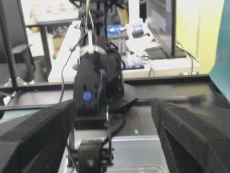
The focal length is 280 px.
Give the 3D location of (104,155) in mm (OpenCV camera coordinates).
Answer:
(-16, 108, 434)

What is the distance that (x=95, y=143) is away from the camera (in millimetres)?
436

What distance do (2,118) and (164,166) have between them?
468 millimetres

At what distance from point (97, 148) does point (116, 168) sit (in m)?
0.15

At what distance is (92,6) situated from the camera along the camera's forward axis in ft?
1.75

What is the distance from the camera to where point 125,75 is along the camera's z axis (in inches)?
45.85

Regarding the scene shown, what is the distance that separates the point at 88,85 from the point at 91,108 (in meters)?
0.04

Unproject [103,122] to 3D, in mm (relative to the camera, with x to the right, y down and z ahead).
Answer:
(-18, 60, 463)

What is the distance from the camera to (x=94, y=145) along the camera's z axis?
1.409ft

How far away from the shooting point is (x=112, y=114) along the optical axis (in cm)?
74.7

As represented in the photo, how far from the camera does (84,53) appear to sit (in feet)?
1.60

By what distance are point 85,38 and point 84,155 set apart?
9.03 inches

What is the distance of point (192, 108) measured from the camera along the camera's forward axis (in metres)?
0.76

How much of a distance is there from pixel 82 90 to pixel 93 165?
0.403ft

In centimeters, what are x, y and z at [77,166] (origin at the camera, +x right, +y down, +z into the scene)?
(-5.9, 12.4, 43.0)

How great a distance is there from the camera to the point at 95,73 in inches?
18.50

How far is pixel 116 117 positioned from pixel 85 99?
0.956 feet

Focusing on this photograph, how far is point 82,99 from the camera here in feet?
1.50
